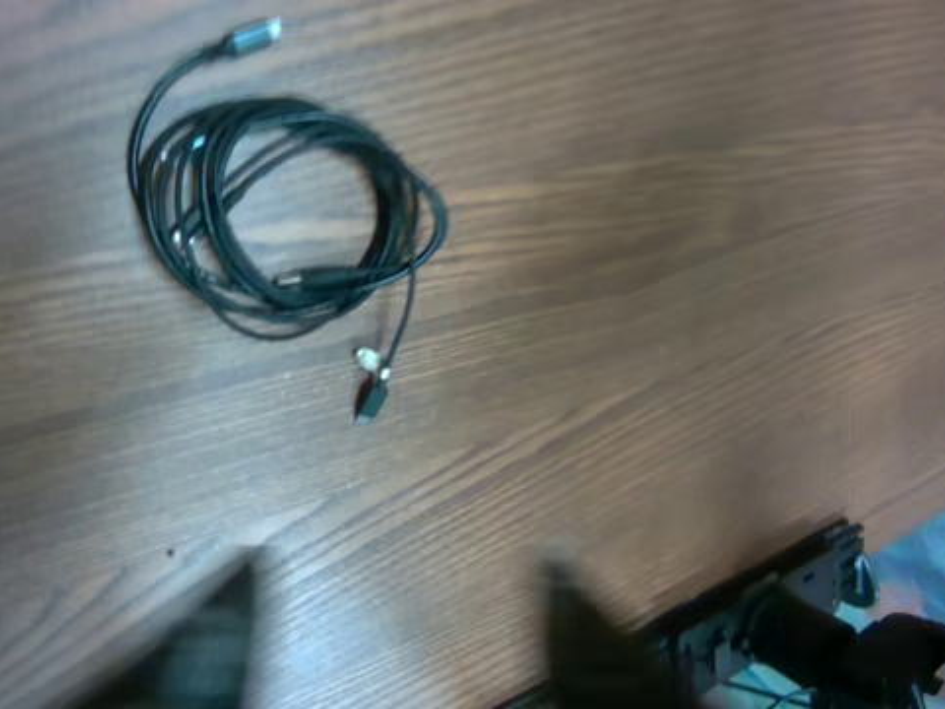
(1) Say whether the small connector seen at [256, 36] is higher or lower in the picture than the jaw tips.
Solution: Higher
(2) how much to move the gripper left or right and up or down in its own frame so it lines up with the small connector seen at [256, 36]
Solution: Left 7.6 centimetres; up 7.6 centimetres
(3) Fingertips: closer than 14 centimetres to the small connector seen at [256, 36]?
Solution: No
